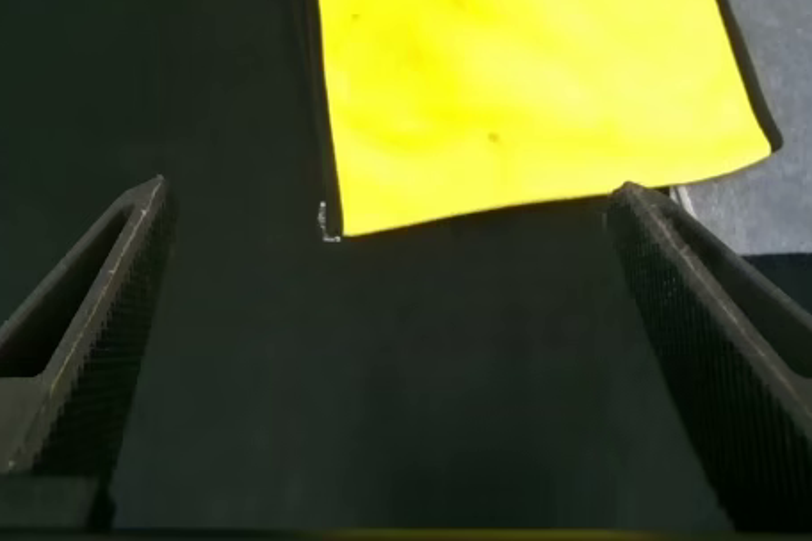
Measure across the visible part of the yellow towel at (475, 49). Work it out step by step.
True span ~ 28.5 cm
Edges: (324, 69), (720, 19)
Span in pixels = sqrt((720 - 324)**2 + (69 - 19)**2) = 399 px
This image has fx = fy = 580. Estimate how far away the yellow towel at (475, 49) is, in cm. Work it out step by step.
Distance from the camera = focal length * true span / span in pixels = 580 * 28.5 / 399 = 41.4 cm
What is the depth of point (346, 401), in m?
0.36
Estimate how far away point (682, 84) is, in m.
0.40
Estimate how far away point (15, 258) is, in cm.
35.5
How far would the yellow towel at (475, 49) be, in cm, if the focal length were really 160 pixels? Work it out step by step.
Distance from the camera = focal length * true span / span in pixels = 160 * 28.5 / 399 = 11.4 cm
